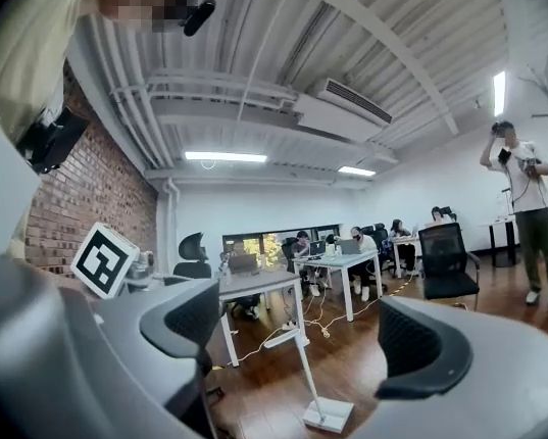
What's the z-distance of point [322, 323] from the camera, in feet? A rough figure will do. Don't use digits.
Five feet

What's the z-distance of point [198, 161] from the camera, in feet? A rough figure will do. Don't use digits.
Nine feet

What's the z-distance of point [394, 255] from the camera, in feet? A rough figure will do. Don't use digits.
Eight feet

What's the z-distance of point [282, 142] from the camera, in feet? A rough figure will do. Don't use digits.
Nine feet

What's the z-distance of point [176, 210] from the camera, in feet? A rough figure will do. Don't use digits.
Nine feet

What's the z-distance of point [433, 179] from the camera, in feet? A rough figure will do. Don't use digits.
Eight feet

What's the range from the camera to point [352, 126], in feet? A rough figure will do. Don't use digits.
Six feet

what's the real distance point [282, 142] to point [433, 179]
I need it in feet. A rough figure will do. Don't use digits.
Twelve feet

